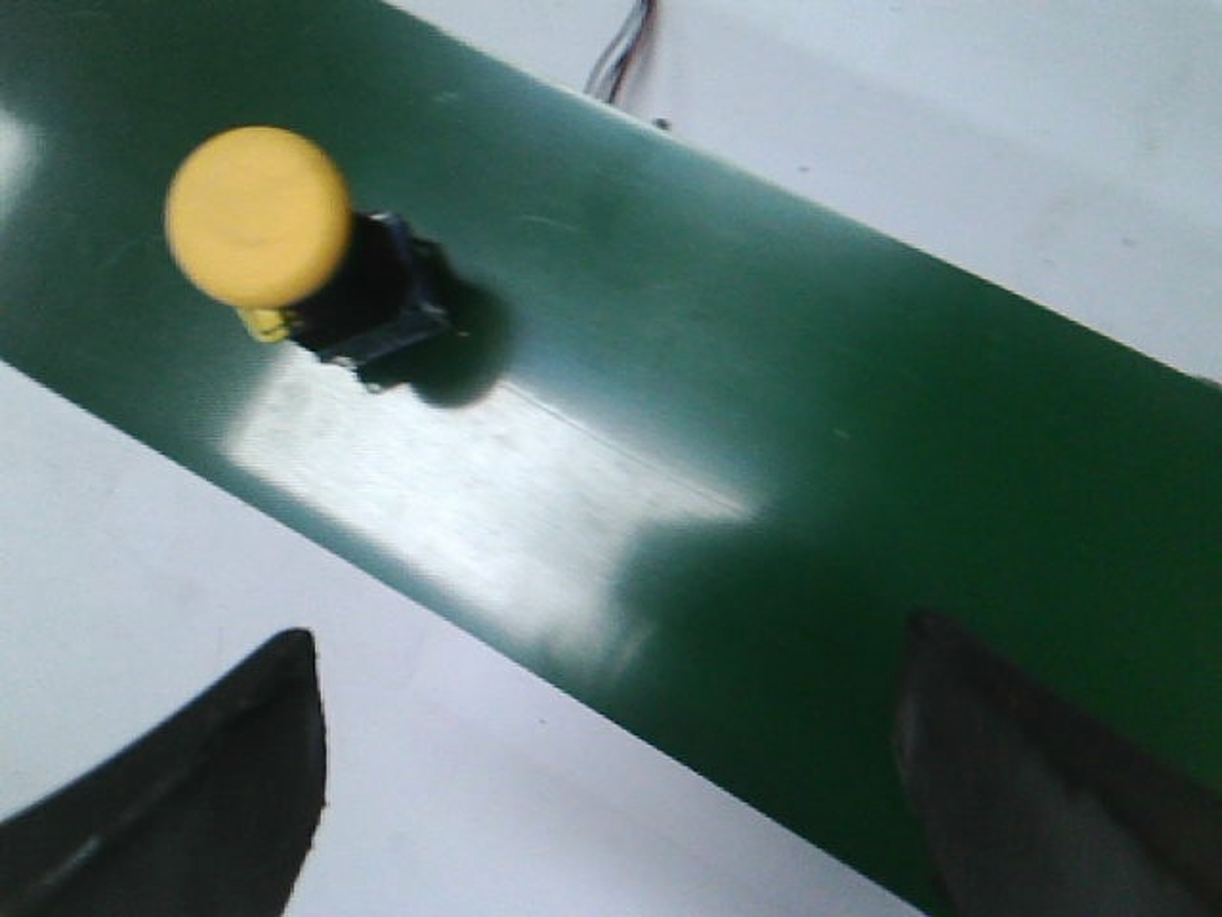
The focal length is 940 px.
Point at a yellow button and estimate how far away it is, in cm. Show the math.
Pixel: (256, 201)
Endpoints: (167, 217), (352, 217)
Span in the image = 352 - 167 = 185 px
True span ≈ 2.9 cm
Distance from the camera = focal length · true span / span in the image = 940 · 2.9 / 185 = 14.7 cm
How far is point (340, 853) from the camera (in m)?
0.317
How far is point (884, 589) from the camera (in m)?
0.241
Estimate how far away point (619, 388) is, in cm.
25.4
